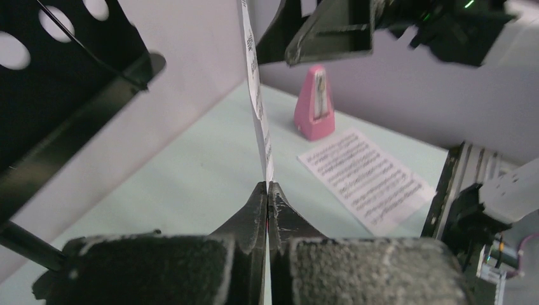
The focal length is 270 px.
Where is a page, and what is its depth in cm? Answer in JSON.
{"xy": [381, 190], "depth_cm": 67.8}
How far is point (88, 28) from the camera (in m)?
0.24
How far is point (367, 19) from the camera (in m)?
0.24
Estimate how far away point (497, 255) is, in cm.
55.4
